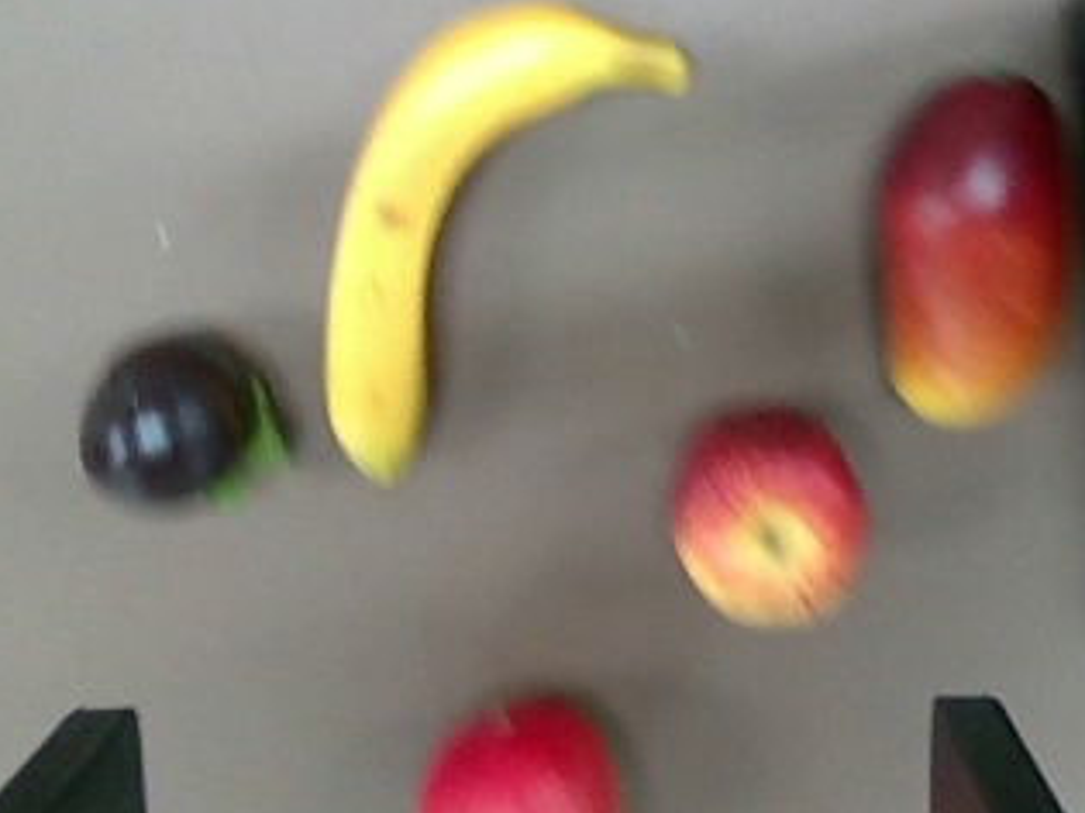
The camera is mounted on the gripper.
Relative to the banana, tell me if the apple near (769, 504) is right or left in the image.
Right.
Image-space vertical direction of the banana relative to the apple: up or down?
Up.
If the gripper fingers can only open to 5 cm, is the apple narrow enough to fit between them? Write 1 for yes and 0 for no.
0
